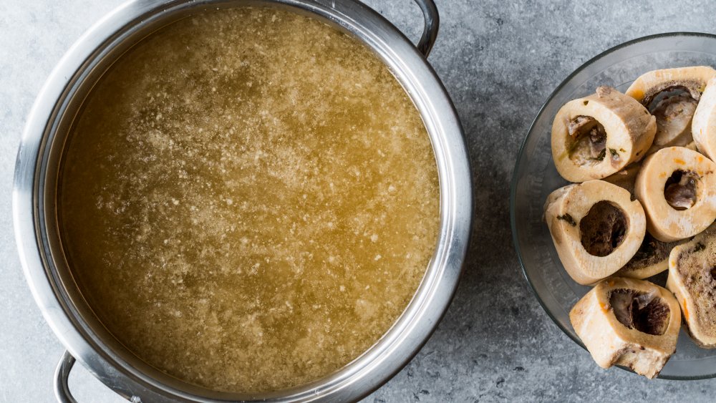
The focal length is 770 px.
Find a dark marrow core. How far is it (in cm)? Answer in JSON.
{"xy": [640, 311], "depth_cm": 44.2}
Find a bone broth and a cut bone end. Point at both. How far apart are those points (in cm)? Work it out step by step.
Bone broth: at (247, 200), depth ≈ 43.9 cm
Cut bone end: at (628, 324), depth ≈ 43.2 cm
Gap across the image ≈ 22.5 cm
Depth gap = 43.9 - 43.2 = 0.7 cm
Distance = √(gap across the image² + depth gap²) = √(22.5² + 0.7²) = 22.5 cm
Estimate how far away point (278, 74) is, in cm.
43.5
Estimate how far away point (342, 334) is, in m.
0.442
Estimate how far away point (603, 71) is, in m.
0.467
